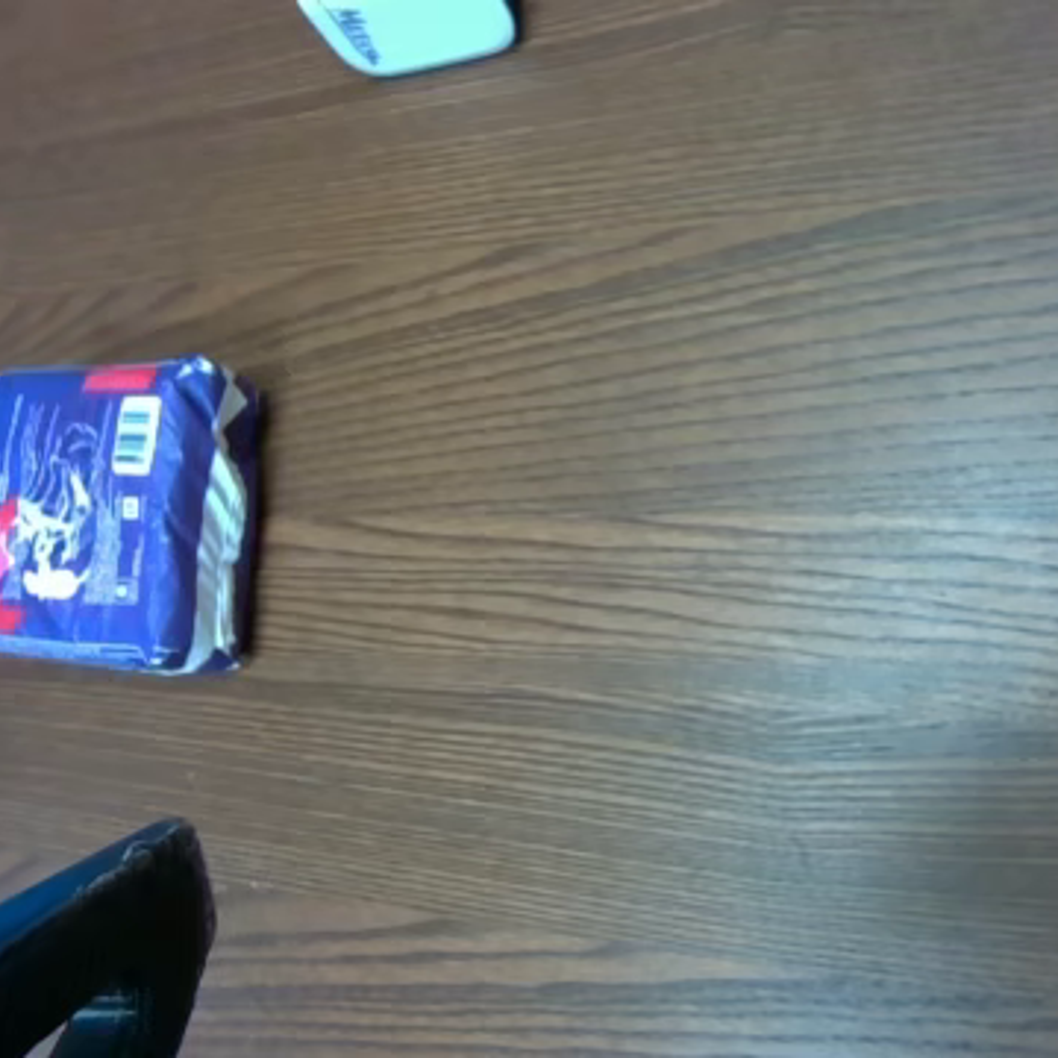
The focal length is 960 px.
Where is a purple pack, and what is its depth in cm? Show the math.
Location: (107, 539)
Endpoints: (93, 662), (127, 367)
Size in pixels = sqrt((127 - 93)**2 + (662 - 367)**2) = 297 px
Real size ~ 12.5 cm
Distance = focal length * real size / size in pixels = 960 * 12.5 / 297 = 40.4 cm
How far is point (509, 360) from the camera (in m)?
0.41
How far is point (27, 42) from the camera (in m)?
0.54
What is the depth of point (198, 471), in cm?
39.9
